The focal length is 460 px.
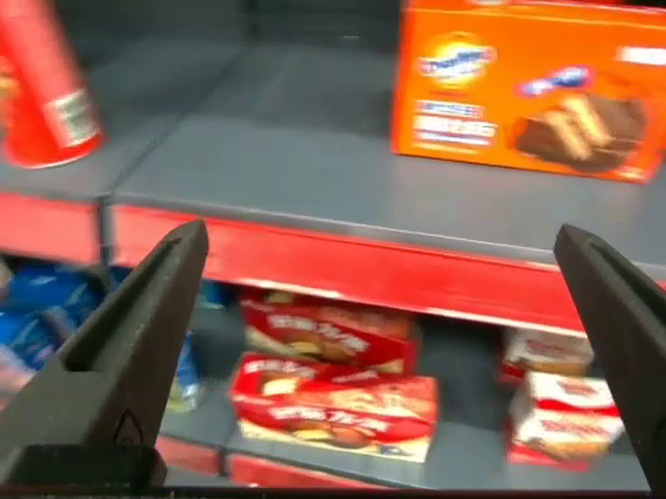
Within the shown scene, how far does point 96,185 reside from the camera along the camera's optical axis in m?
0.30

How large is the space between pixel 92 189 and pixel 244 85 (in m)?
0.17

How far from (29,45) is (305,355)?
43.5cm

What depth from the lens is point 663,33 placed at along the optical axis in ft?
0.76

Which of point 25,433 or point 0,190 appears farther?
point 0,190

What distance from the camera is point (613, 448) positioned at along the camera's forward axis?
546 mm

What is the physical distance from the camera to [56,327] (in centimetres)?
57.9

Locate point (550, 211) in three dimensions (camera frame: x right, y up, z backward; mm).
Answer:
(133, 23, -271)

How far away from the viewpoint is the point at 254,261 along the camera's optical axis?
27.4 cm

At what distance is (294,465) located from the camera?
55.6 cm

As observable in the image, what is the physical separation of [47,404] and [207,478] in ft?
1.97

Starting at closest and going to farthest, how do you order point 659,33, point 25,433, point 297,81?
point 25,433
point 659,33
point 297,81

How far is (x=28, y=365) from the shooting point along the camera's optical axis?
564 mm

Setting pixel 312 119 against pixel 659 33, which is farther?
pixel 312 119

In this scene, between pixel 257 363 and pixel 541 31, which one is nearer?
pixel 541 31

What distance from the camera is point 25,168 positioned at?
0.32m

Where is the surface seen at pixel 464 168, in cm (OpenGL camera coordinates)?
(8.9, 5.5, -30.2)

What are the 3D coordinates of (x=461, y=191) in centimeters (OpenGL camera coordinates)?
(8.2, 3.6, -28.4)

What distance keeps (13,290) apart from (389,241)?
20.80 inches

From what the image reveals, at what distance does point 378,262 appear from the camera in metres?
0.26

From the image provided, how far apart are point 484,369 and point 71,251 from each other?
515 millimetres

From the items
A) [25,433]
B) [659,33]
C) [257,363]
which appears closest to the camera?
[25,433]

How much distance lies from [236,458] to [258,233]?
1.334 feet
